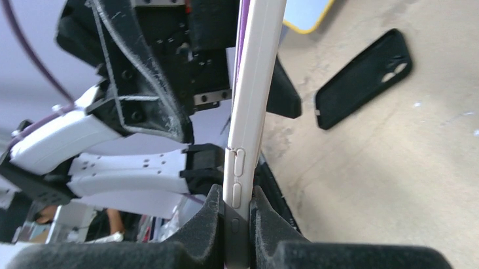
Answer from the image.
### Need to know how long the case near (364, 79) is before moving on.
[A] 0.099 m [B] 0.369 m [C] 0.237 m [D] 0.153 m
D

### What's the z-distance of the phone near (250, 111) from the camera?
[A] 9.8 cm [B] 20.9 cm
A

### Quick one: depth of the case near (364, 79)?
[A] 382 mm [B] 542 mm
A

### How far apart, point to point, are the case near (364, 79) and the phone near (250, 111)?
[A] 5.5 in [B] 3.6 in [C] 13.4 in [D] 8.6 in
C

